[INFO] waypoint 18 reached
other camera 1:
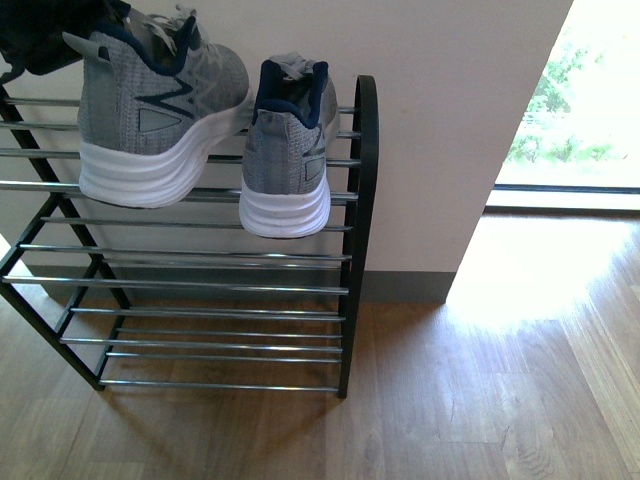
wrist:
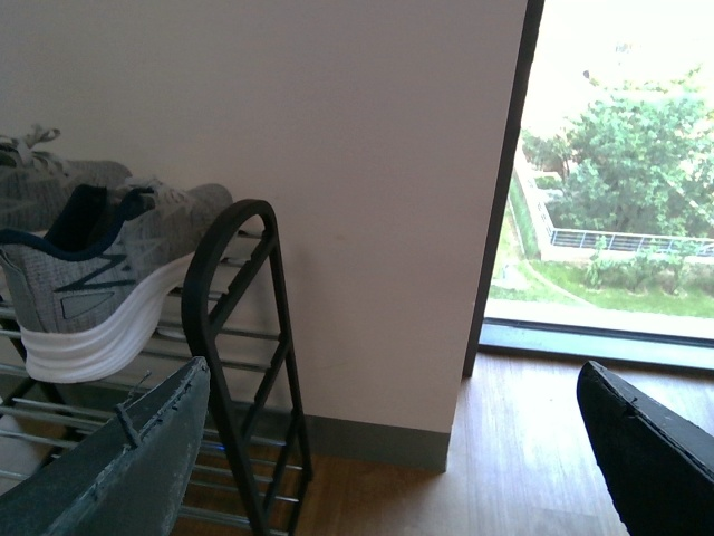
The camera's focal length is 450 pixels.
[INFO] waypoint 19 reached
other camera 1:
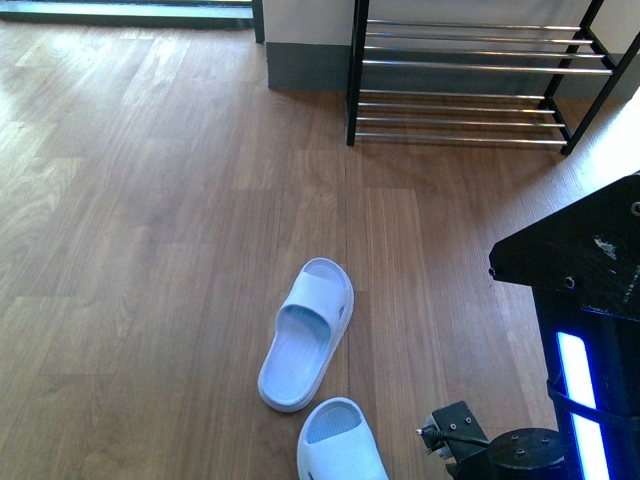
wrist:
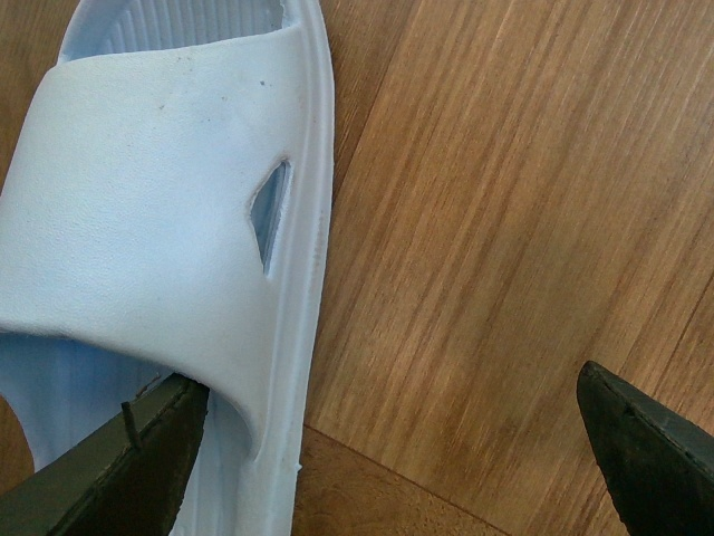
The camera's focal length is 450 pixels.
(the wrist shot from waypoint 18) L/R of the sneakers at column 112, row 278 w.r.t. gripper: left
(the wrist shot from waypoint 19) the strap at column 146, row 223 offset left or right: 5 cm left
